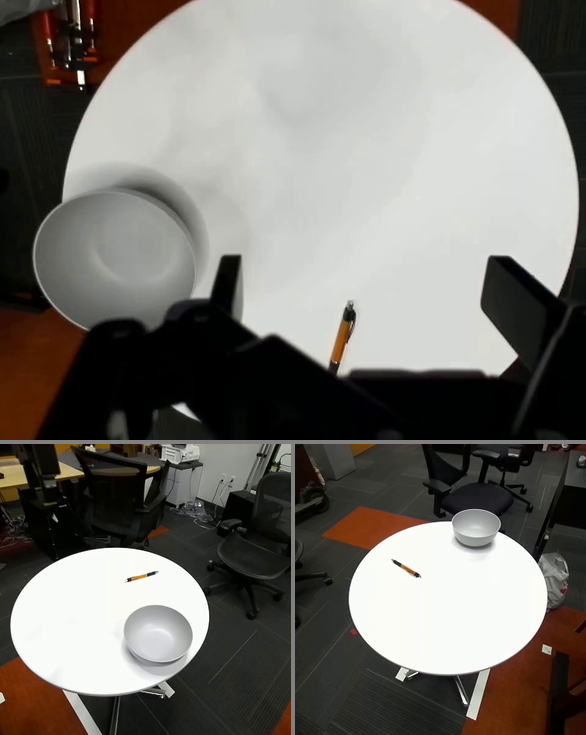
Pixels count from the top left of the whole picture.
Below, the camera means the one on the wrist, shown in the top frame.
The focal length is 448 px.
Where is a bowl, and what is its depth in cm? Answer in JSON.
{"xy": [122, 256], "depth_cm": 53.3}
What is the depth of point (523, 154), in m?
0.503
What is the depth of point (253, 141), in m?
0.492
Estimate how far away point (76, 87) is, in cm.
119.1
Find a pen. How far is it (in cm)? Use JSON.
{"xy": [343, 337], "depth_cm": 57.6}
